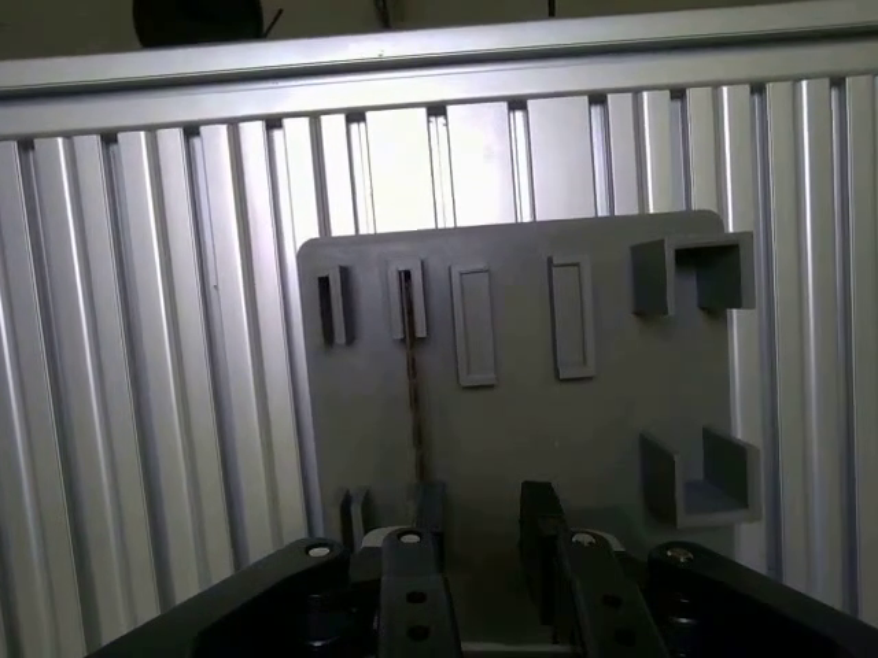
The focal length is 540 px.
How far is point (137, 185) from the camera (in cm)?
26.0
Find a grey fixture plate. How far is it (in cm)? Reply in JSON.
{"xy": [546, 377], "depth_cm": 26.3}
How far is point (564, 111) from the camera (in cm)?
26.2
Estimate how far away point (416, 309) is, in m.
0.238
